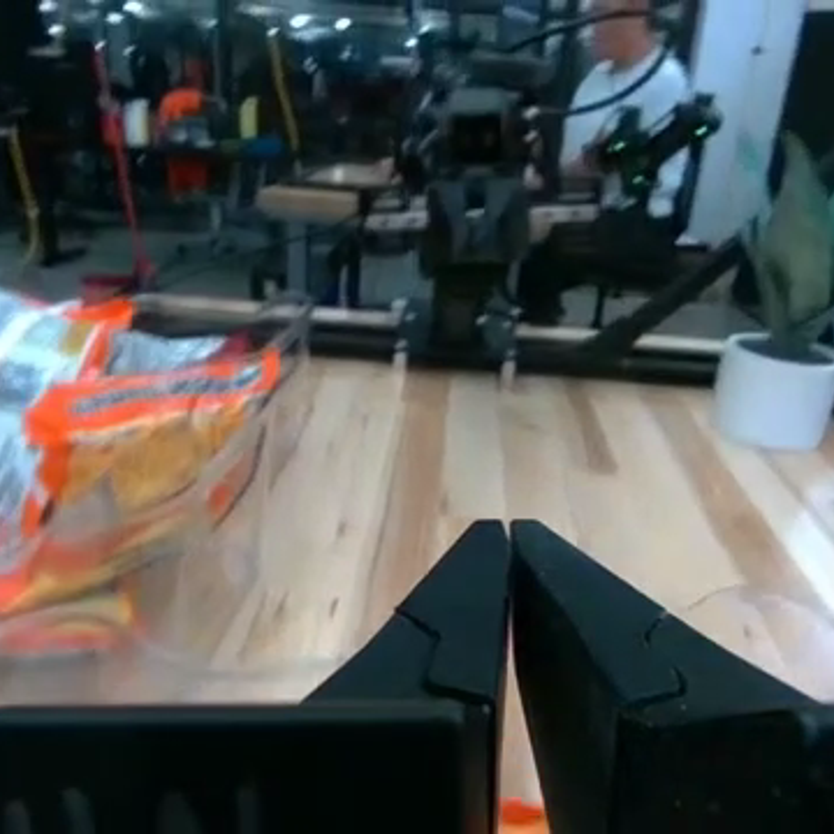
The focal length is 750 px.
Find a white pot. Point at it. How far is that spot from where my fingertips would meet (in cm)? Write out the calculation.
Where the fingertips would meet: pixel (505, 555), depth ≈ 11.0 cm
White pot: pixel (777, 394), depth ≈ 62.4 cm
Forward = object depth − fingertip depth = 62.4 − 11.0 = 51.4 cm
Right of the fingertips ≈ 27.4 cm
Down from the fingertips ≈ -4.4 cm
Straight-line distance = √(forward² + right² + down²) = √(51.4² + 27.4² + (-4.4)²) = 58.4 cm
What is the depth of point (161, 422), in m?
0.307
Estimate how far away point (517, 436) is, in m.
0.626
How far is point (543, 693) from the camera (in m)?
0.085
